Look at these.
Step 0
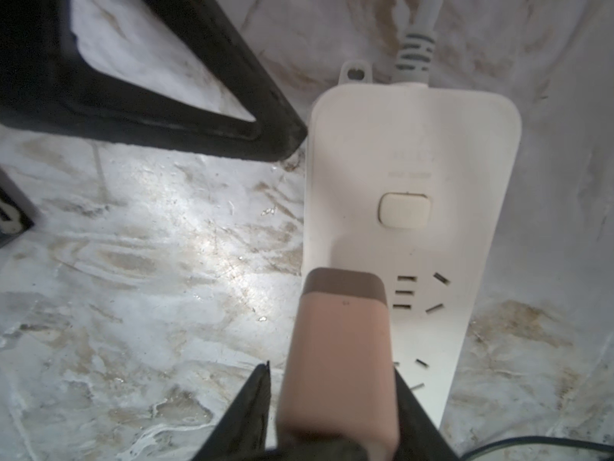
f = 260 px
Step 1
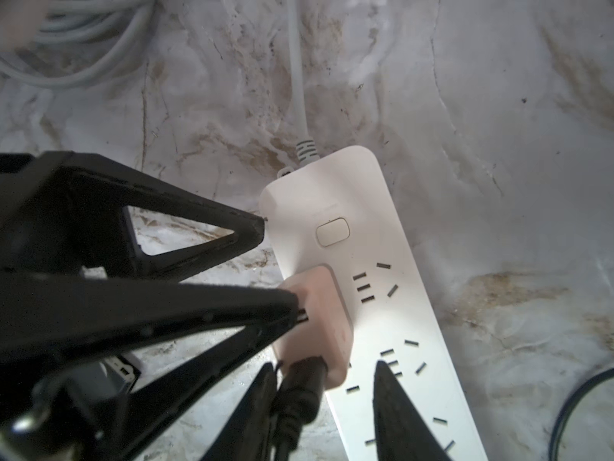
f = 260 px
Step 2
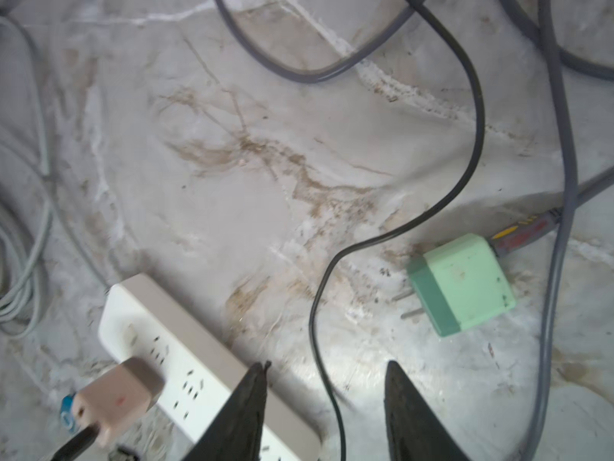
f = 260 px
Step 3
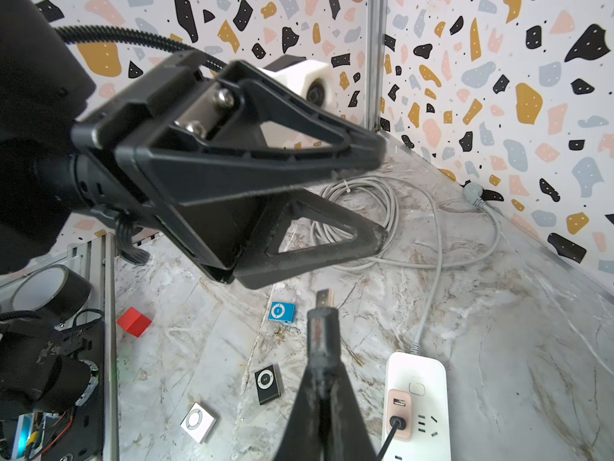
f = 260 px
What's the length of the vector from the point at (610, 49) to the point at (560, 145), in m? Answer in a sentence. The vector from the point at (610, 49) to the point at (560, 145) has a length of 0.120m.
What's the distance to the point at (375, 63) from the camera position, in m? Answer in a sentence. In camera coordinates, the point at (375, 63) has a depth of 0.633m.
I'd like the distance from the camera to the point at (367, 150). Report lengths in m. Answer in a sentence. The distance between the lens and the point at (367, 150) is 0.091m.
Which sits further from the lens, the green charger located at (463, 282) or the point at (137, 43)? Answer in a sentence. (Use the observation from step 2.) In terms of distance to the camera, between the point at (137, 43) and the green charger located at (463, 282) the larger belongs to the point at (137, 43).
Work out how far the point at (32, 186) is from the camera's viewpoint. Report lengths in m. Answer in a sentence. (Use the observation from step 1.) The z-distance from the camera to the point at (32, 186) is 0.083m.
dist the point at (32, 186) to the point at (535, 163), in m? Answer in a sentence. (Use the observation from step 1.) The Euclidean distance from the point at (32, 186) to the point at (535, 163) measures 0.229m.
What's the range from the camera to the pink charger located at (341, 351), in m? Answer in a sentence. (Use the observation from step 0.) In camera coordinates, the pink charger located at (341, 351) has a depth of 0.063m.
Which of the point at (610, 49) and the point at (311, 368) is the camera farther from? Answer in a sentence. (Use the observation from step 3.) Between the point at (610, 49) and the point at (311, 368), the one lying at greater depth is the point at (610, 49).
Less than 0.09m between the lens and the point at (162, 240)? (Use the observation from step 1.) No
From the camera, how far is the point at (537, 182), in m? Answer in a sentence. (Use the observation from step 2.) The distance from the camera to the point at (537, 182) is 0.136m.
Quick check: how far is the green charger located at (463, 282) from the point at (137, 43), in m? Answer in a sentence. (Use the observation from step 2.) The real-world distance between the green charger located at (463, 282) and the point at (137, 43) is approximately 0.311m.
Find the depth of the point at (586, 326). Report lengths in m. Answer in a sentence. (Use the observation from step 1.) The point at (586, 326) has a depth from the camera of 0.142m.
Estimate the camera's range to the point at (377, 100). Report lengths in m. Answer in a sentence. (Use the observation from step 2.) The distance between the lens and the point at (377, 100) is 0.164m.
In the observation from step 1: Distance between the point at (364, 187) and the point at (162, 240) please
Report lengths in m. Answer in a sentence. The estimated distance from the point at (162, 240) to the point at (364, 187) is 0.153m.
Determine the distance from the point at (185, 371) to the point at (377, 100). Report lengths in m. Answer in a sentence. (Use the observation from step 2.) Measured point to point, the point at (185, 371) and the point at (377, 100) are 0.248m apart.
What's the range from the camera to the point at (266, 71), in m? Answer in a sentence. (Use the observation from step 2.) By my estimate, the point at (266, 71) is 0.192m from the camera.
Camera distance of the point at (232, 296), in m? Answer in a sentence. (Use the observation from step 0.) From where the picture was taken, the point at (232, 296) is about 0.143m away.
